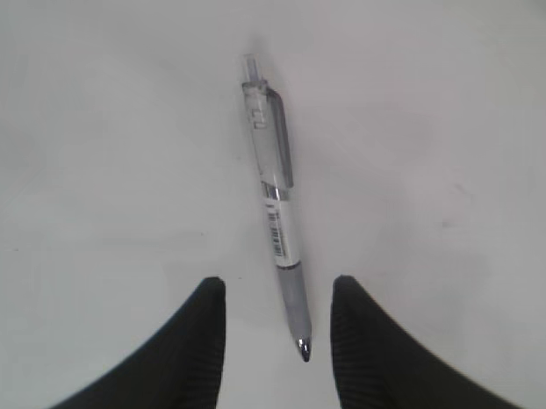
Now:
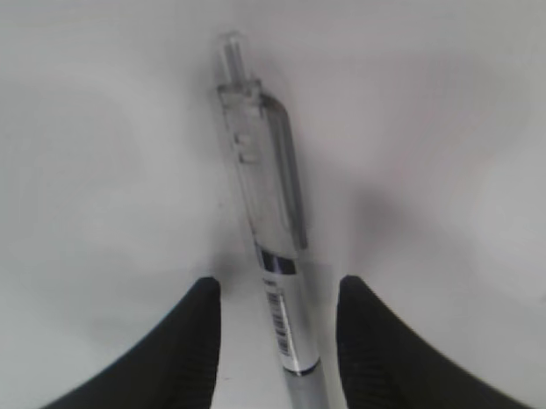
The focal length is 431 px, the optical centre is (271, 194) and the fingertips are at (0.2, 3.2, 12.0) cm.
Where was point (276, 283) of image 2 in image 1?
[273, 206]
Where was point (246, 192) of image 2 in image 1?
[256, 148]
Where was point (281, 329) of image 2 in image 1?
[276, 237]
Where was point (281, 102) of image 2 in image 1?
[278, 93]
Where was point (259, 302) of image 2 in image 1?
[261, 222]
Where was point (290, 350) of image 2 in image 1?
[281, 252]
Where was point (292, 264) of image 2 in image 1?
[285, 194]
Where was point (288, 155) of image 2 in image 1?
[283, 125]
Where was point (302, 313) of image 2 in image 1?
[291, 227]
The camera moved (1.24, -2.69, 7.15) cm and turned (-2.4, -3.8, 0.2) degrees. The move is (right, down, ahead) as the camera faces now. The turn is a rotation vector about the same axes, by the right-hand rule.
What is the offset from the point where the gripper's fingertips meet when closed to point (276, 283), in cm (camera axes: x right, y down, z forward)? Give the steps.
Same point in image 1: (273, 206)
Lens distortion: small
Without the rotation = (273, 206) rotated by (2.4, 3.8, -0.2) degrees = (302, 188)
Disparity in y = 188 − 283 = -95 px
Pixels from centre = 188 − 194 = -6 px
Depth = (focal length × move down − pixels from centre × move ahead) ÷ disparity = (431 × (-2.69) − (-6) × 7.15) ÷ (-95) = (-1159.39 − (-42.9)) ÷ (-95) = -1116.49 ÷ (-95) = 11.8 cm
Right of the camera = (x − centre x) × depth ÷ focal length = (276 − 271) × 11.8 ÷ 431 = 0.1 cm
Down from the camera = (y − centre y) × depth ÷ focal length = (283 − 194) × 11.8 ÷ 431 = 2.4 cm
Offset = (right, down, depth) − fingertips = (0.1, 2.4, 11.8) − (0.2, 3.2, 12.0) = (-0.1, -0.8, -0.2) cm
If I closed now, would that point be between the fingertips? yes
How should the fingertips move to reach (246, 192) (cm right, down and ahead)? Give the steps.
Same point in image 1: (256, 148)
Lens distortion: small
Without the rotation = (256, 148) rotated by (2.4, 3.8, -0.2) degrees = (284, 130)
Disparity in y = 130 − 192 = -62 px
Pixels from centre = 130 − 194 = -64 px
Depth = (focal length × move down − pixels from centre × move ahead) ÷ disparity = (431 × (-2.69) − (-64) × 7.15) ÷ (-62) = (-1159.39 − (-457.6)) ÷ (-62) = -701.79 ÷ (-62) = 11.3 cm
Right of the camera = (x − centre x) × depth ÷ focal length = (246 − 271) × 11.3 ÷ 431 = -0.7 cm
Down from the camera = (y − centre y) × depth ÷ focal length = (192 − 194) × 11.3 ÷ 431 = -0.1 cm
Offset = (right, down, depth) − fingertips = (-0.7, -0.1, 11.3) − (0.2, 3.2, 12.0) = (-0.9, -3.3, -0.7) cm
If I closed now, would that point be between the fingertips? no
